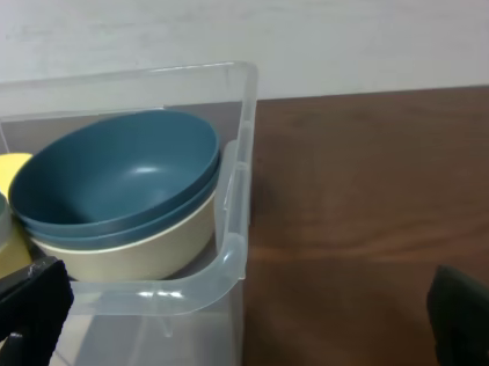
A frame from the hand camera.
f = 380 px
Compute the distance between the fingertips and the blue bowl @ x=122, y=170. (Unit: meters)
about 0.300 m

Q: lateral offset of the yellow bowl @ x=4, y=165 from the end effector's fingertips. (Unit: meters)
0.242 m to the left

What's the remaining forward stroke to the yellow bowl @ x=4, y=165? (Unit: meters)
about 0.263 m

